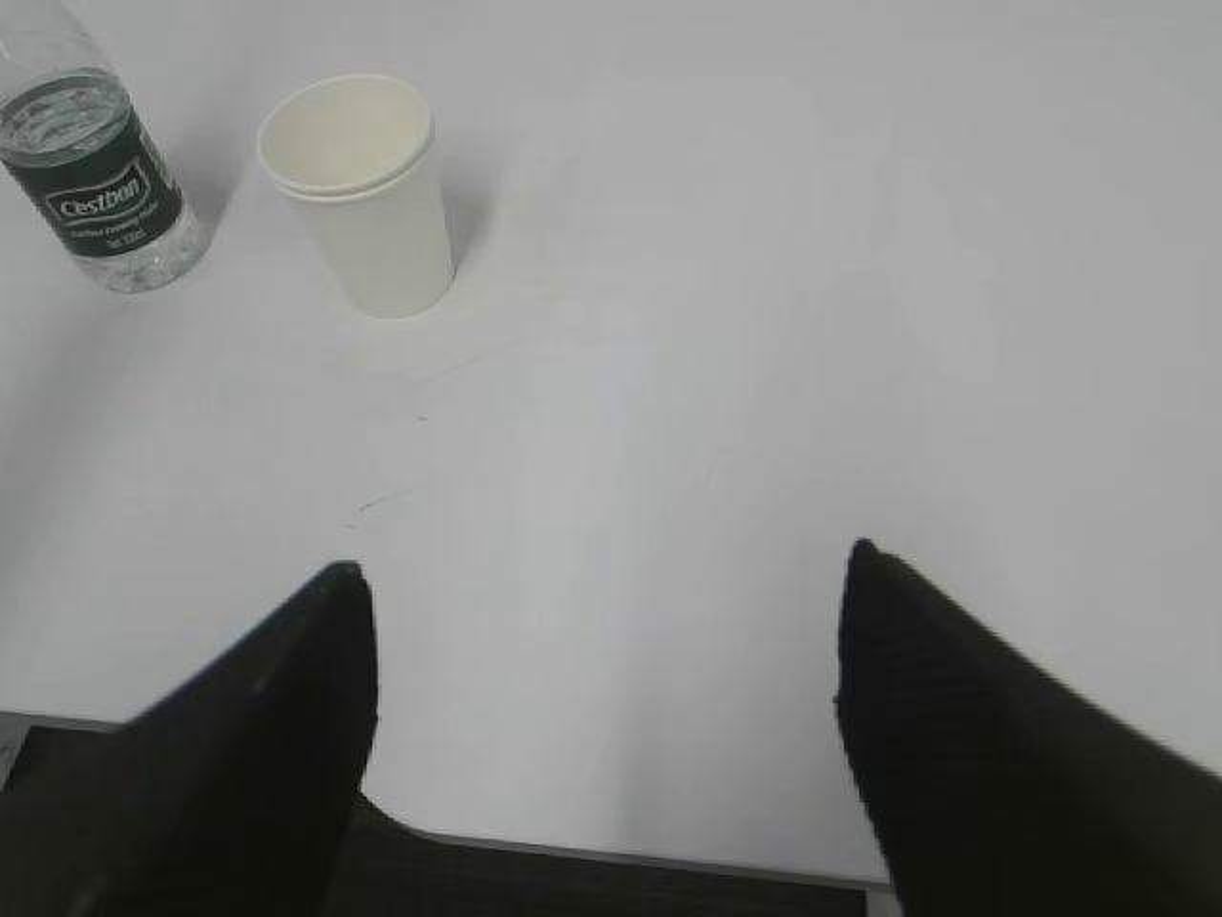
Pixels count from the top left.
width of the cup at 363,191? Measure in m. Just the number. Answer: 0.059
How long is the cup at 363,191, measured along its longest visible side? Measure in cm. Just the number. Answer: 10.5
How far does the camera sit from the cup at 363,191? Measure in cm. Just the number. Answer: 36.5
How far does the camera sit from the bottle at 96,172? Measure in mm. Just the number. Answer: 405
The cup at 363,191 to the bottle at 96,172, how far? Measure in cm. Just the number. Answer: 13.2
